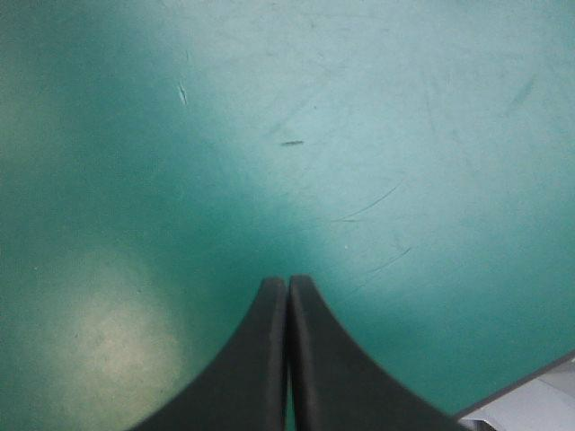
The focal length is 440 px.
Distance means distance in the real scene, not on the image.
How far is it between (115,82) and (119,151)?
0.030 metres

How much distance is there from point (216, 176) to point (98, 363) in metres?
0.090

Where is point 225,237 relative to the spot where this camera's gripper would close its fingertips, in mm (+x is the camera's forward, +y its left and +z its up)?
(66, 26, 13)

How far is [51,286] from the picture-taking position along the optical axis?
0.607 ft

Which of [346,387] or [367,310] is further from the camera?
[367,310]

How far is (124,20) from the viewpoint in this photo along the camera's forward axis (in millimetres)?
193

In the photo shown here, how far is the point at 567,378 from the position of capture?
0.593 feet

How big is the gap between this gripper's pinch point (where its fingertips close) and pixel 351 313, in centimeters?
7.1

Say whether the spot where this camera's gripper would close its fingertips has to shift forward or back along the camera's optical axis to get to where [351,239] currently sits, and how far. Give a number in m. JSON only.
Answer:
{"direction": "forward", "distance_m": 0.066}

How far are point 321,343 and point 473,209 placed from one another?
128 mm

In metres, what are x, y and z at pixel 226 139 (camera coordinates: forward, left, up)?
(0.189, 0.024, 0.023)

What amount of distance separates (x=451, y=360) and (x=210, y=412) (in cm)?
14.8

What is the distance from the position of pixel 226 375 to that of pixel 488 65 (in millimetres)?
174

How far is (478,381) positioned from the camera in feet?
0.594

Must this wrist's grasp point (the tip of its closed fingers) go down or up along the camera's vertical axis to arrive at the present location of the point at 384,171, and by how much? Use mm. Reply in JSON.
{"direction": "up", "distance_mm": 41}

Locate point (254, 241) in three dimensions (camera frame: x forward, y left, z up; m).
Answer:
(0.186, 0.012, -0.020)

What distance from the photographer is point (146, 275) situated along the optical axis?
0.185m

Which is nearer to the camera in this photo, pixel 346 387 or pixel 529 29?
pixel 346 387

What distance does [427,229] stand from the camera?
0.611 ft

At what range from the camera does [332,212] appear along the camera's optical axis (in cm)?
18.7

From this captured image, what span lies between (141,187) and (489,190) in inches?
5.75

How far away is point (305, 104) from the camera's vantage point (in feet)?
0.624

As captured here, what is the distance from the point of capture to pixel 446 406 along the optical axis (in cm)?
18.0

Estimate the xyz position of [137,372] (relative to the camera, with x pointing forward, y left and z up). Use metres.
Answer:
(0.182, 0.060, -0.073)
